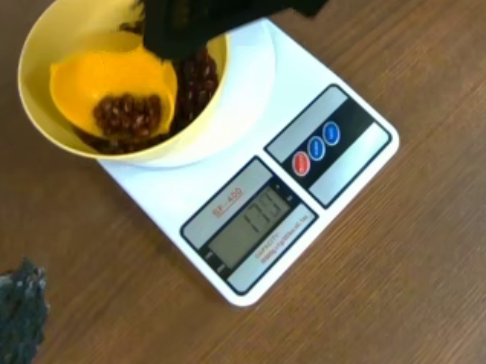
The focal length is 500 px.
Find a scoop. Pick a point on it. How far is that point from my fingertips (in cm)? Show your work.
Where the fingertips would meet: at (277, 302), depth ≈ 9.5 cm
Scoop: at (100, 72), depth ≈ 26.2 cm
Forward = object depth − fingertip depth = 26.2 − 9.5 = 16.7 cm
Right of the fingertips ≈ -9.5 cm
Down from the fingertips ≈ -6.2 cm
Straight-line distance = √(forward² + right² + down²) = √(16.7² + (-9.5)² + (-6.2)²) = 20.2 cm
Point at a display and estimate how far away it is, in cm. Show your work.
Location: (245, 231)
Opposite edges: (219, 258), (280, 197)
Span in pixels = √((280 − 219)² + (258 − 197)²) = 86 px
True span ≈ 5.2 cm
Distance = focal length × true span ÷ span in pixels = 500 × 5.2 ÷ 86 = 30.2 cm
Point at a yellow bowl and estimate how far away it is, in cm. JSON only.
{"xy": [75, 26], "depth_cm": 30.3}
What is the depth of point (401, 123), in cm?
35.1
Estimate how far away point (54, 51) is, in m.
0.291
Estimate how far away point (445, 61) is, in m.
0.369
